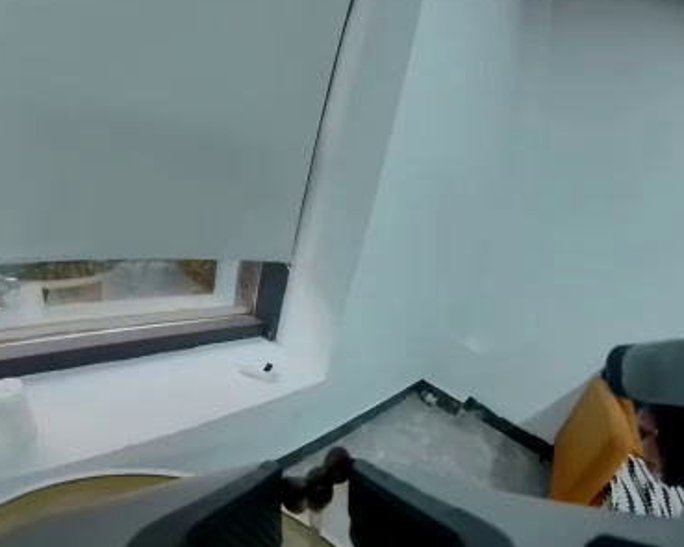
> is the camera less than 68in away from pixel x=542, y=212
yes
> What depth does the camera see pixel x=130, y=349 at? Answer in inches.
23.1in
> does pixel x=180, y=343 sit further than 40in away from the lens
no
> In this picture, how far from the camera is pixel x=227, y=462? Answer in inches.
22.1in
> How far from pixel x=542, y=212 is pixel x=312, y=282? Answer in inches.
48.6in
> does pixel x=312, y=282 exceed 40in in distance from the camera
no
